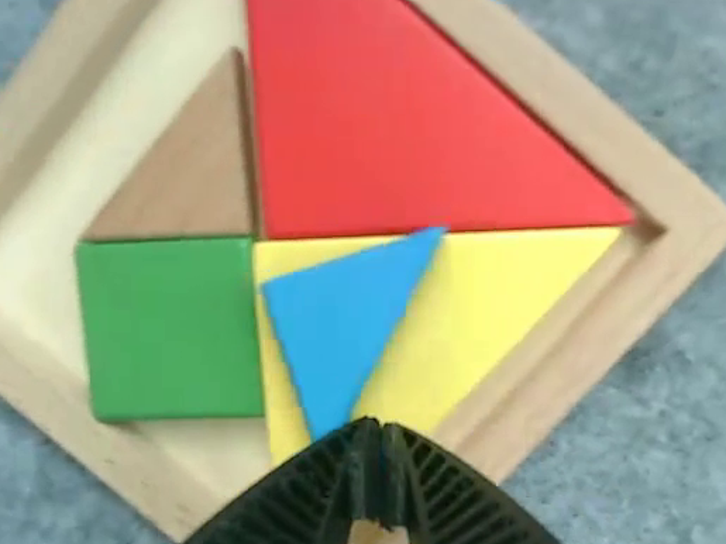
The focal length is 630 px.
Operator: In the camera view, does sliding the brown triangle seen at 188,169 toward the big red triangle seen at 394,113 mean moving it right or left?
Robot: right
Operator: Which object has less sideways clearance from the picture's left border, the green square or the blue triangle seen at 343,319?
Robot: the green square
Operator: A gripper sweeps horizontally across the image from the left edge to the right edge. Which does it pass first, the big red triangle seen at 394,113 or the green square?
Robot: the green square
Operator: Excluding the object nearer the left edge of the view, which one remains, the brown triangle seen at 188,169 or the yellow triangle seen at 519,291?
Robot: the yellow triangle
